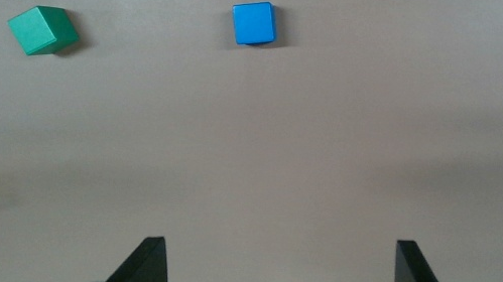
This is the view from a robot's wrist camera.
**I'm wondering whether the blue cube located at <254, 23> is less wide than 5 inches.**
yep

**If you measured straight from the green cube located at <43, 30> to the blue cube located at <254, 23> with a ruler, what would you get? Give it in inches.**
approx. 10.8 inches

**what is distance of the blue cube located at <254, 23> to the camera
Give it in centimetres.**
approx. 49.0 centimetres

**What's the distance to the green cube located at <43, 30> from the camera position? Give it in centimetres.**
approx. 49.8 centimetres

